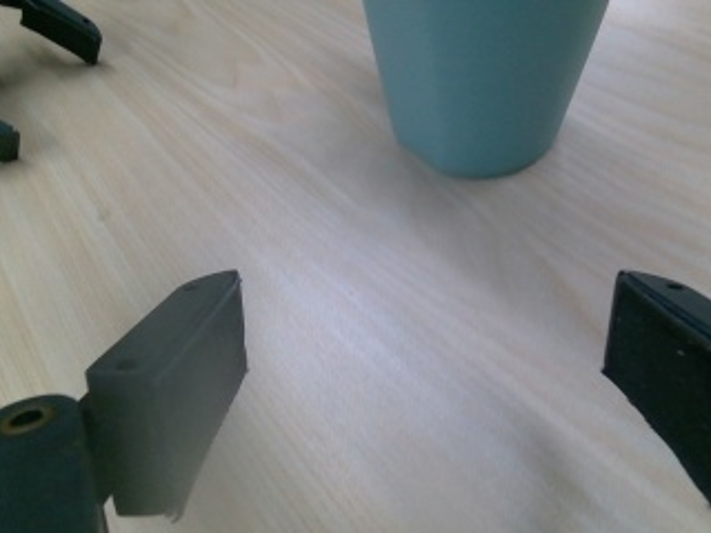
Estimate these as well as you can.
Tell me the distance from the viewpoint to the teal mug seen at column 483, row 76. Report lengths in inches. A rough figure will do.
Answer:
6 in
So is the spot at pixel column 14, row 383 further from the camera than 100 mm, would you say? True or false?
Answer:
true
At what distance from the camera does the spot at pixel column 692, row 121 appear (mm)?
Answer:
195 mm
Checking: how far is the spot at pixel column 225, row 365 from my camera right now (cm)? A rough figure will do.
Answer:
9 cm
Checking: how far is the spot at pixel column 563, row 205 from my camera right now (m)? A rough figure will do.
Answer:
0.18 m
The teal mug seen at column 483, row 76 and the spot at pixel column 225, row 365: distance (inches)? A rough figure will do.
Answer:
5 in
